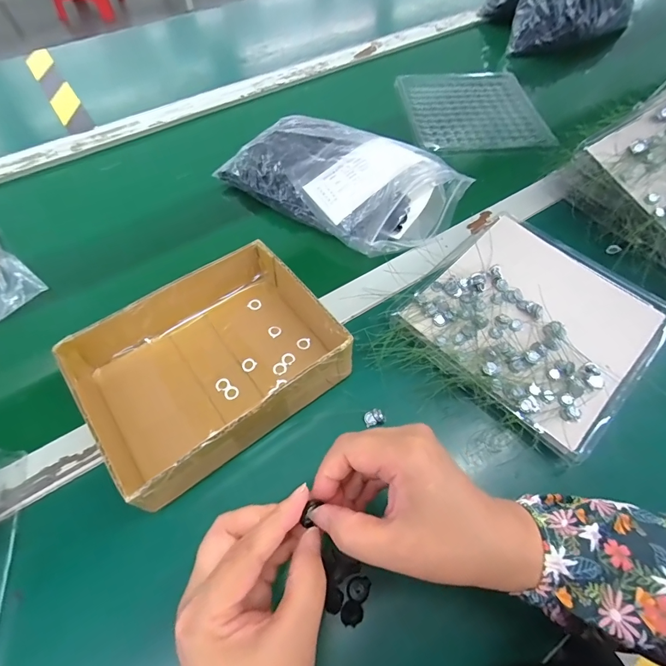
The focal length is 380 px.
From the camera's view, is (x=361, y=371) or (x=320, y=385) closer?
(x=320, y=385)

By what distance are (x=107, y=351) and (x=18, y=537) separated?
0.521 ft

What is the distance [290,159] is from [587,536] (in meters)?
0.46

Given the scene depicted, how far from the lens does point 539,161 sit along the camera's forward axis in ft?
1.65

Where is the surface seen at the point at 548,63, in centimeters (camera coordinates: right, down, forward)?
(43.3, -54.1, 76.8)

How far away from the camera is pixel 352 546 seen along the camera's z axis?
0.20 metres

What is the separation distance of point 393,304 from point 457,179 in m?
0.21

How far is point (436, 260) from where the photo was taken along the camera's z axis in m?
0.41

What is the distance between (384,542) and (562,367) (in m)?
0.26

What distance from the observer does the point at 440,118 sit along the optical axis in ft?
2.03

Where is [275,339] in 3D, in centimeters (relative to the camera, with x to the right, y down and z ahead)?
(-5.8, 0.6, 38.6)

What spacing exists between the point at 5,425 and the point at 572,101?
1159mm

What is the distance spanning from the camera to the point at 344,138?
1.596 ft

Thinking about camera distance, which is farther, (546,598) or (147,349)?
(147,349)

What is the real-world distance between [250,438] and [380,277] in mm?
209

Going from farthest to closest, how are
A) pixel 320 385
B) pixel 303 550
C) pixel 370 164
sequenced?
1. pixel 370 164
2. pixel 320 385
3. pixel 303 550

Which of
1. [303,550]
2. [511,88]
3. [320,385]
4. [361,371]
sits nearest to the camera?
[303,550]

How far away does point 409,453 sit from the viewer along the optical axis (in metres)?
0.20

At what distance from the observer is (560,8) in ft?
2.29

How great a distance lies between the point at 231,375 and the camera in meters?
0.36

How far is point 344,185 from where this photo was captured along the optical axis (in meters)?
0.47

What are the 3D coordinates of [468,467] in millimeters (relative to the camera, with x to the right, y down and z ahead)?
(118, 117, 332)

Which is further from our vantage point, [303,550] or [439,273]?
[439,273]
